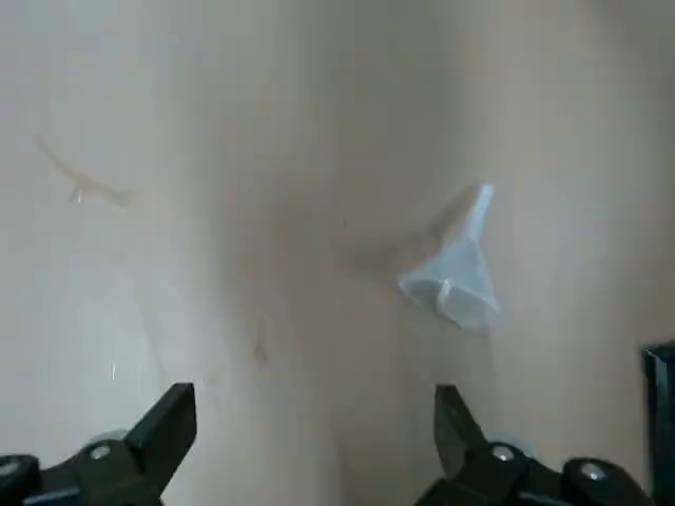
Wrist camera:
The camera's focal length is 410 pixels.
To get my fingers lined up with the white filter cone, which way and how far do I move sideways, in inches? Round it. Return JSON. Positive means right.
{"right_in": 5}
